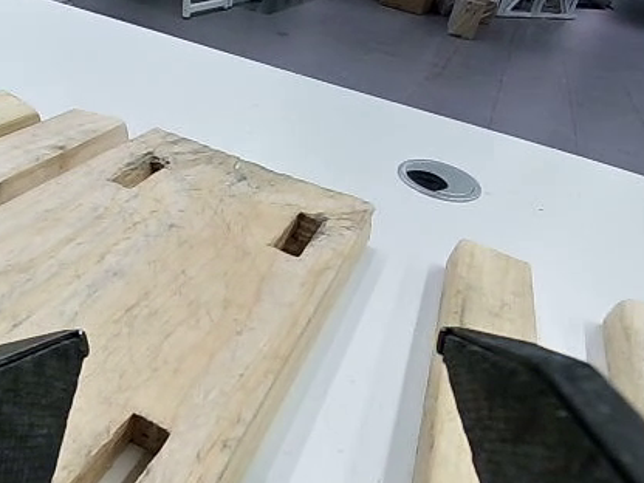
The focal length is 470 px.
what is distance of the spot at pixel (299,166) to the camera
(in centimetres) I'd say 33.6 cm.
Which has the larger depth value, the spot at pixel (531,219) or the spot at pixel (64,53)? The more distant is the spot at pixel (64,53).
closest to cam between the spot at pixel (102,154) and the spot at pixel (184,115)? Going with the spot at pixel (102,154).
